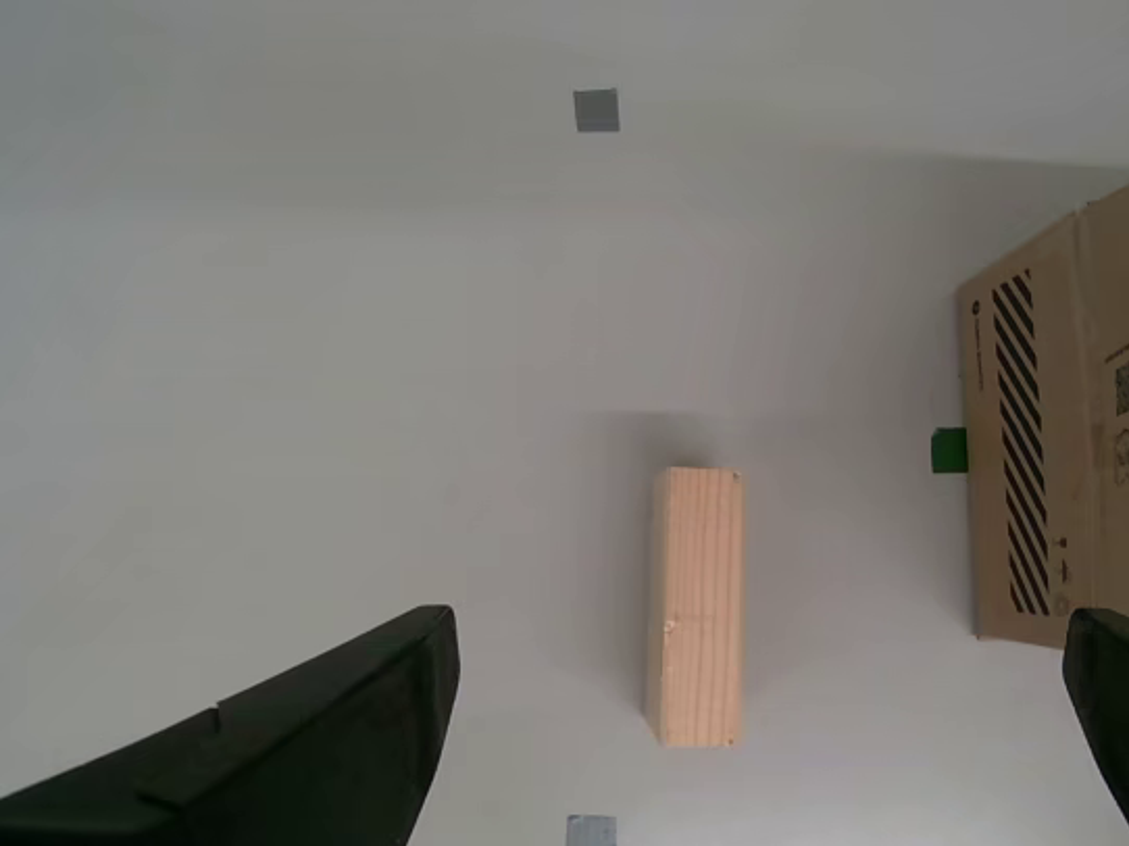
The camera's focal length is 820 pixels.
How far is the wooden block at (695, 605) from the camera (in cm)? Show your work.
Physical size ~ 12.2 cm
Edge pixels: (695, 469), (695, 744)
Size in pixels = 744 - 469 = 275 px
Distance from the camera = focal length * physical size / size in pixels = 820 * 12.2 / 275 = 36.4 cm
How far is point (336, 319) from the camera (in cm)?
41.1
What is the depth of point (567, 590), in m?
0.42
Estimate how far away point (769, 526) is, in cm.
43.6
